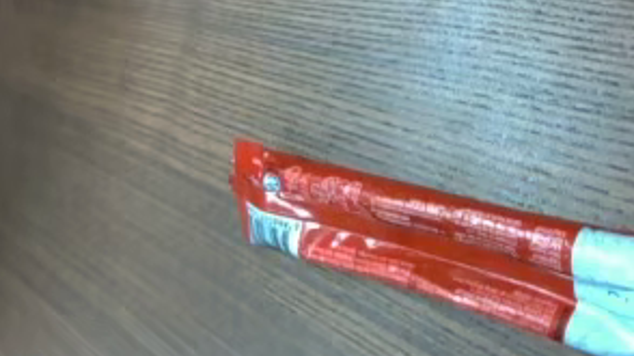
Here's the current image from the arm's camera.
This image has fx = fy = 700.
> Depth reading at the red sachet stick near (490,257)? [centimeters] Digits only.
14.9
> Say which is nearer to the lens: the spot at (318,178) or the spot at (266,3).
spot at (318,178)
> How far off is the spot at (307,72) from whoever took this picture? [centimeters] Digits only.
22.2
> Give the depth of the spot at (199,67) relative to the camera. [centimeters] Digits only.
26.5
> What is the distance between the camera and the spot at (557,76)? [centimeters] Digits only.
15.9
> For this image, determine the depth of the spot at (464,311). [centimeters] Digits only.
16.9
